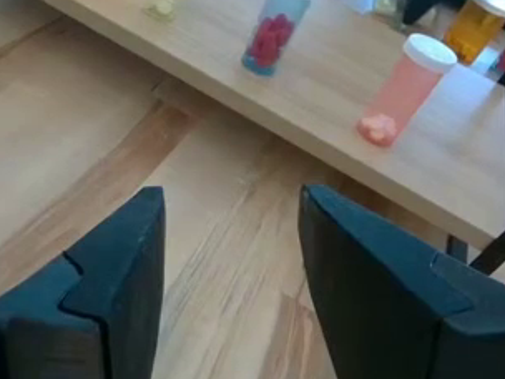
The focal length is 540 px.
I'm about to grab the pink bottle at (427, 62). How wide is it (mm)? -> about 22 millimetres
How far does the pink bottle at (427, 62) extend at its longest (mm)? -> about 64 millimetres
